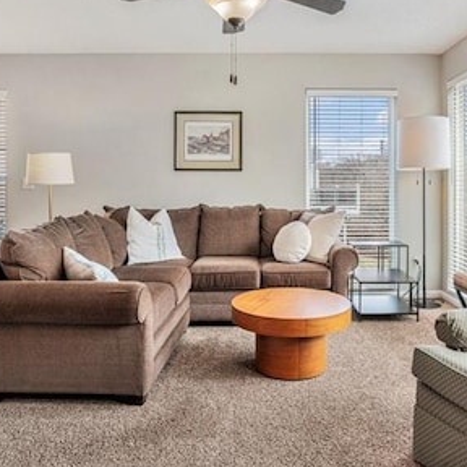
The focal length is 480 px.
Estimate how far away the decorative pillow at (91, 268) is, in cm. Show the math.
Edges: (61, 250), (118, 280)
Real size ~ 36.8 cm
Size in pixels = sqrt((118 - 61)**2 + (280 - 250)**2) = 64 px
Distance from the camera = focal length * real size / size in pixels = 480 * 36.8 / 64 = 276.0 cm
